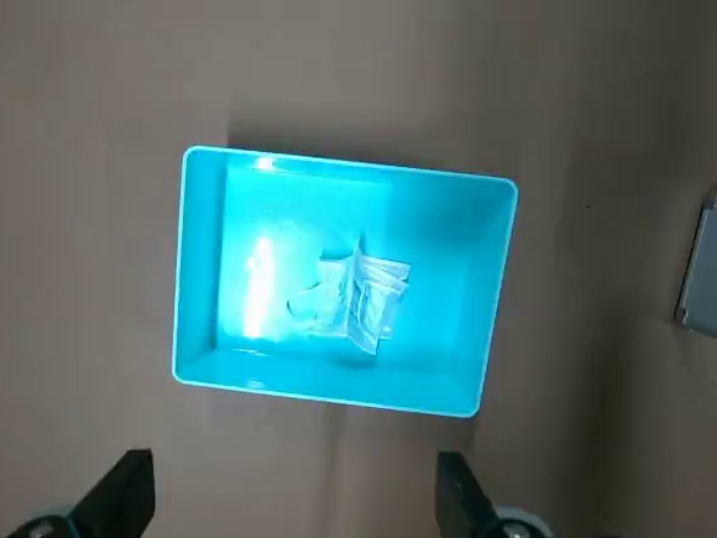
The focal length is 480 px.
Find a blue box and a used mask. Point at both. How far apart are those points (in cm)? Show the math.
Blue box: at (322, 385), depth ≈ 53.1 cm
Used mask: at (352, 303), depth ≈ 57.5 cm
Offset across the image ≈ 9.7 cm
Depth offset = 57.5 − 53.1 = 4.4 cm
Straight-line distance = √(offset across the image² + depth offset²) = √(9.7² + 4.4²) = 10.7 cm
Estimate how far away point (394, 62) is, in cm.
53.1
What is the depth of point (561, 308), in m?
0.57
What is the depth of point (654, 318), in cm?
56.7
